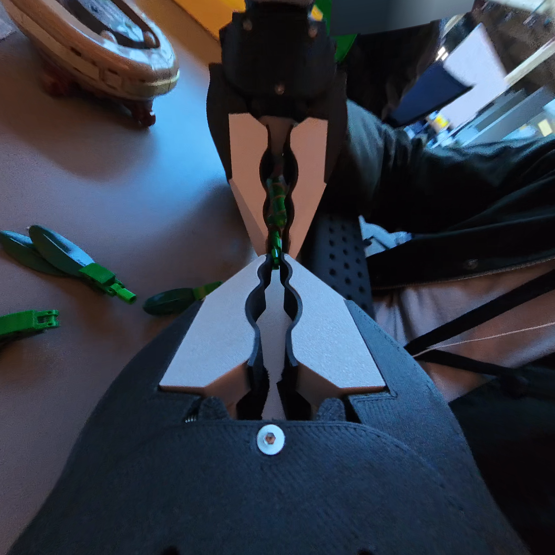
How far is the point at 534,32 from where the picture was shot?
4.262m

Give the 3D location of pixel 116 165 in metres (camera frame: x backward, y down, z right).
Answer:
(-0.177, -0.085, -0.122)

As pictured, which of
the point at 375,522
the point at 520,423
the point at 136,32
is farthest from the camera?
the point at 520,423

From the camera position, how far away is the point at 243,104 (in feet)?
0.487

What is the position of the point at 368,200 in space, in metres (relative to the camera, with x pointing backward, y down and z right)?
(-0.330, -0.109, 0.129)

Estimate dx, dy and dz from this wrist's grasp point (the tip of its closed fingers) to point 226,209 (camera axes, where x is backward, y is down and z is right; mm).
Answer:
(-72, -51, -49)

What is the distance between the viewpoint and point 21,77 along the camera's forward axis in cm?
16.2

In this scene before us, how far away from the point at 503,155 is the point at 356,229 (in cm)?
20.1

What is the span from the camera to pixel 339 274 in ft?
0.827

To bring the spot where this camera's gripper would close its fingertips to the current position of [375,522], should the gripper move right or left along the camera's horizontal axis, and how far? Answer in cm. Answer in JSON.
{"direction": "right", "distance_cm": 1.7}

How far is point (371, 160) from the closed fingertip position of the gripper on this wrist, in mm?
226

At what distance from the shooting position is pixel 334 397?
6.3 cm

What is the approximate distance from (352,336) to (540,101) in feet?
24.279

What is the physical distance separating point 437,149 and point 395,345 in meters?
0.371

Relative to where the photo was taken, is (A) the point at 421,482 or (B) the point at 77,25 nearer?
(A) the point at 421,482

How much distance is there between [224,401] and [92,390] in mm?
91

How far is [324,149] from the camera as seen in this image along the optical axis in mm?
154

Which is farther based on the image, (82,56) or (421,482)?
(82,56)

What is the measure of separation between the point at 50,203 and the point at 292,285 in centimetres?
15.5

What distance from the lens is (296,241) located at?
0.157 metres

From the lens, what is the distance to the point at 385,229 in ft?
1.281

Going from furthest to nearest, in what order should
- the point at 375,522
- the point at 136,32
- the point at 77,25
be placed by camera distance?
the point at 136,32 → the point at 77,25 → the point at 375,522

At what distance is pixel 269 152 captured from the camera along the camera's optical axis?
0.158 metres

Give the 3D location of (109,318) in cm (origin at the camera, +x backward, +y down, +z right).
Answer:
(-13.2, 2.3, -9.6)

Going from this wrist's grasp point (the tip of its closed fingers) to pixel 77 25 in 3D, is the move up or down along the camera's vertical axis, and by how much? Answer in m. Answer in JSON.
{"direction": "up", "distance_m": 0.138}

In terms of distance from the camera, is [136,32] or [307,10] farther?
[136,32]
